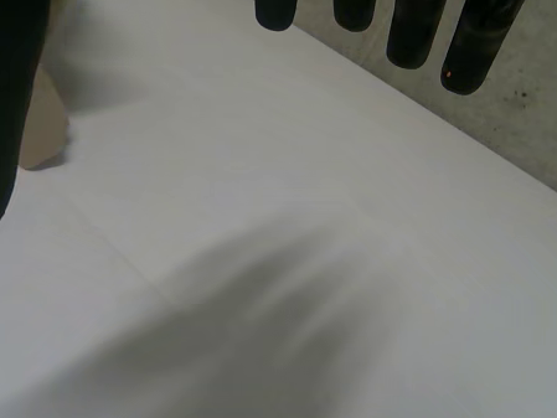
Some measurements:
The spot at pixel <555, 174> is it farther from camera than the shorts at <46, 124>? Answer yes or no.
yes
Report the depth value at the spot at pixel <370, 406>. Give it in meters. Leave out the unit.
0.32
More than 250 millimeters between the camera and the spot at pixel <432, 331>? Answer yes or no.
yes
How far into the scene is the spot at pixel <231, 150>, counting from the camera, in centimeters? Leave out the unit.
46
